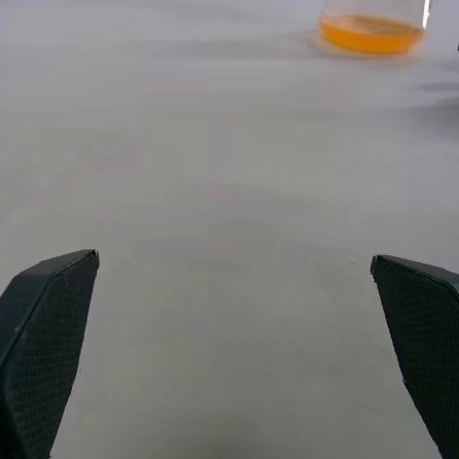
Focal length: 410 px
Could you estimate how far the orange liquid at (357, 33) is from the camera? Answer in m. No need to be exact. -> Roughly 0.36 m.
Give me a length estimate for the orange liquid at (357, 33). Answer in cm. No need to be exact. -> around 9 cm
